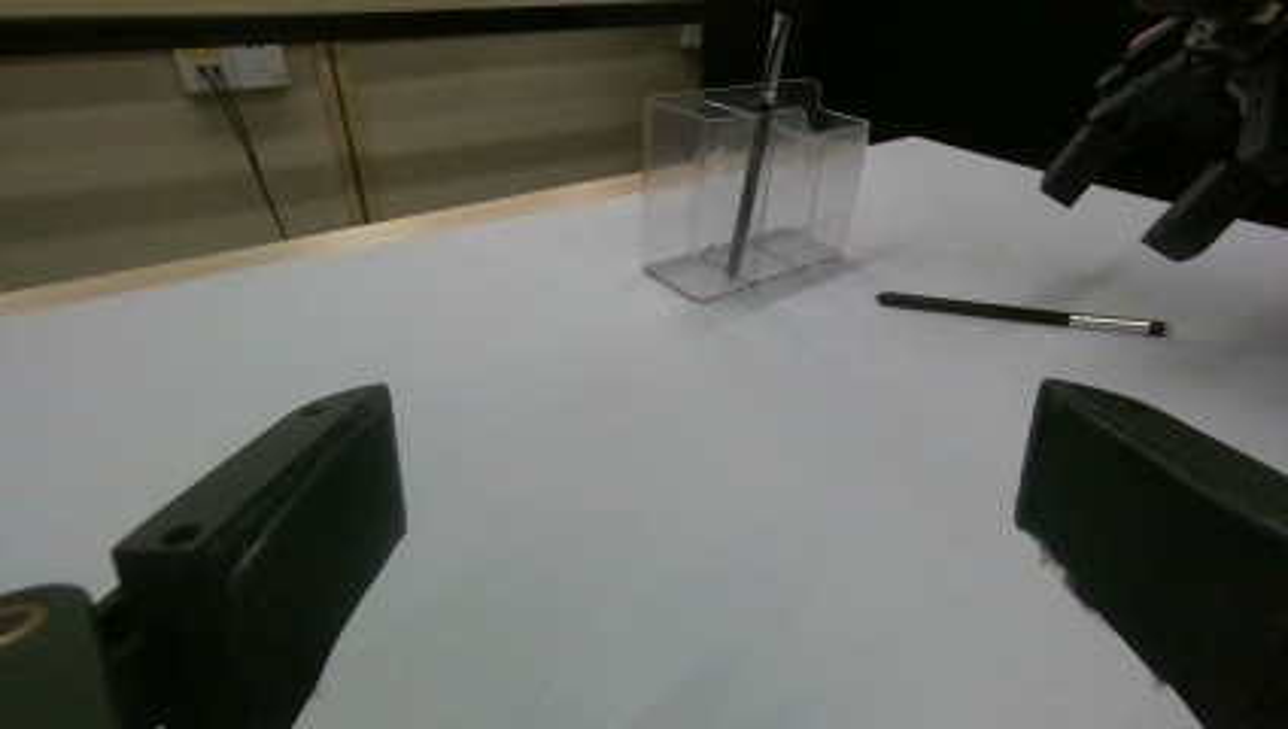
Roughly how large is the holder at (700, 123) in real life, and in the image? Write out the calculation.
Actual span ≈ 12.1 cm
Opposite edges: (754, 86), (754, 284)
Span in pixels = 284 - 86 = 198 px
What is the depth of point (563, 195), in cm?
57.9
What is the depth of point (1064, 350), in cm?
33.8
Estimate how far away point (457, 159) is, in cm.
153.2
